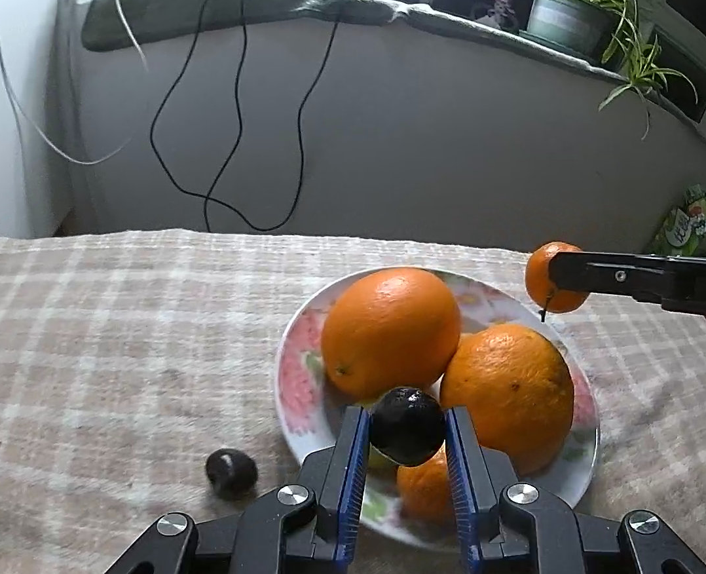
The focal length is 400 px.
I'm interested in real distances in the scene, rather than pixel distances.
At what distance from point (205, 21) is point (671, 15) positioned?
172.6 cm

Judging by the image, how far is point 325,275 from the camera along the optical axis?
29.7 cm

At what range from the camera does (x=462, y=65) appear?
490 millimetres

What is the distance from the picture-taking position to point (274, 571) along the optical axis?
0.056 meters

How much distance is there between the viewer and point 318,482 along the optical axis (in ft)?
0.275

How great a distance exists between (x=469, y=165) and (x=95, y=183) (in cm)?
58.7

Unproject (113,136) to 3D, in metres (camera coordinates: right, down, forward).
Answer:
(-0.346, -0.215, 0.473)

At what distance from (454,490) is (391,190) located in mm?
567

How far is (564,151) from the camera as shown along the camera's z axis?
0.596 metres

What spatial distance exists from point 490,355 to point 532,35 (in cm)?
64.0

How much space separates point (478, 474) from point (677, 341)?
0.372 metres

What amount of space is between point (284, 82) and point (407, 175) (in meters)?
0.237

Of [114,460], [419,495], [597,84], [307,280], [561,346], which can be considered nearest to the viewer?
[419,495]

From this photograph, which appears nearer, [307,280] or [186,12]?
[307,280]

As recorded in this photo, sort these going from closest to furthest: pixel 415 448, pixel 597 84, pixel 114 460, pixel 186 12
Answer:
pixel 415 448 → pixel 114 460 → pixel 186 12 → pixel 597 84

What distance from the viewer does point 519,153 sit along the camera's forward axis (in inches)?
23.35

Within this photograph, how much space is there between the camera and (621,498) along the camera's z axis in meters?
0.179

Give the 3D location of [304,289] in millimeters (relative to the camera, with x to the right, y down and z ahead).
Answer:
(-34, 1, 282)

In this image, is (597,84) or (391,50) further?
(597,84)

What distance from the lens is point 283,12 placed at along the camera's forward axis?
411 mm

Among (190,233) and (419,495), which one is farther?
(190,233)

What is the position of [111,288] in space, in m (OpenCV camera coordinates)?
(-0.173, -0.002, 0.251)

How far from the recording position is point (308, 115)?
51.3cm
